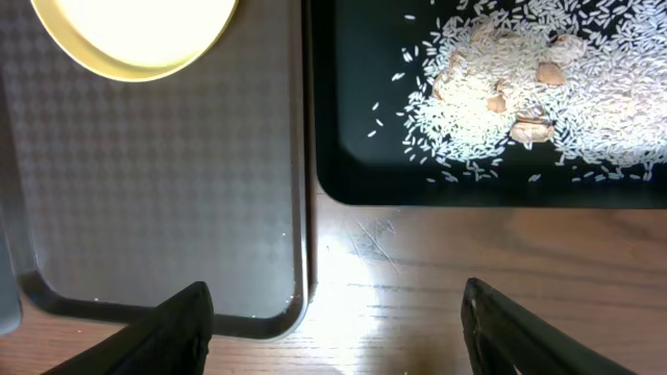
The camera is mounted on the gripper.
Q: How far must I translate sideways so my jaws align with the pale-yellow plate @ <136, 40>? Tell me briefly.
A: Just about 6.3 inches to the left.
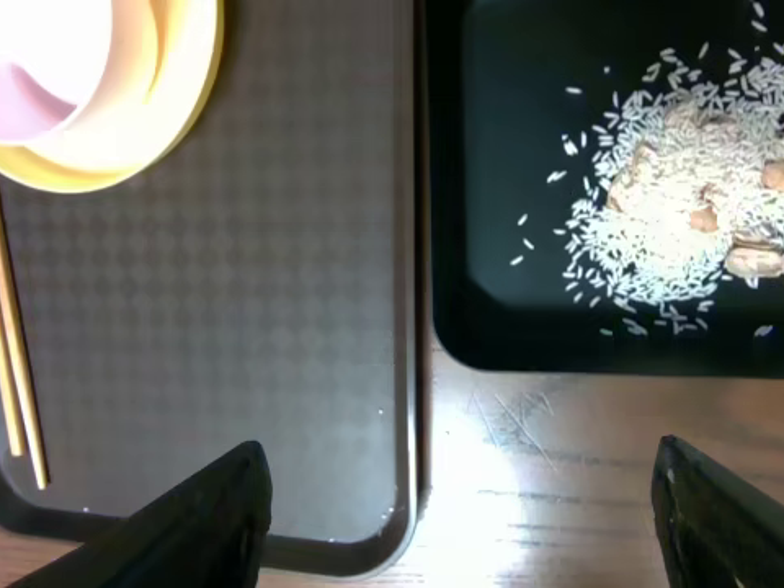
Q: How far must I translate sideways so my jaws align with the pale-yellow plate @ <155, 128>? Tell me briefly.
A: Just about 6.4 inches to the left.
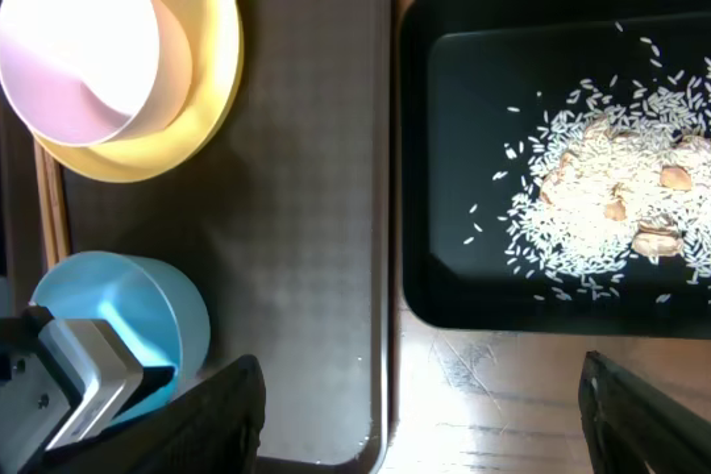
Q: How far must I translate sideways so my jaws align with the pale-yellow plate @ <125, 159>? Tell me briefly.
A: Just about 8.3 inches to the left.
